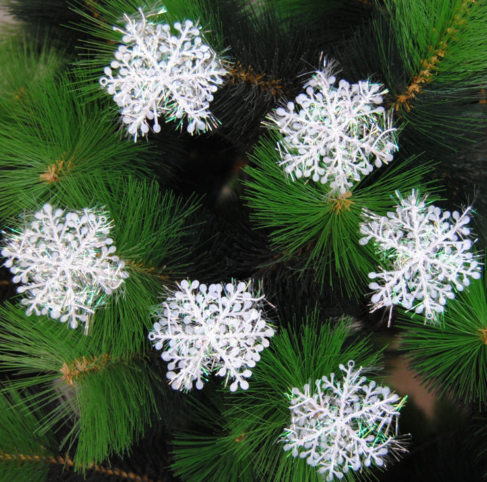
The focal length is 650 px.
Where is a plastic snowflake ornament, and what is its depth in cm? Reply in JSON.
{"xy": [334, 131], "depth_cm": 46.2}
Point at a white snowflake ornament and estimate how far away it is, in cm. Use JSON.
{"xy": [420, 256], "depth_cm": 47.1}
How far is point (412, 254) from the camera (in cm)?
47.1
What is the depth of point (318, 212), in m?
0.508
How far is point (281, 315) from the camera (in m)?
0.582
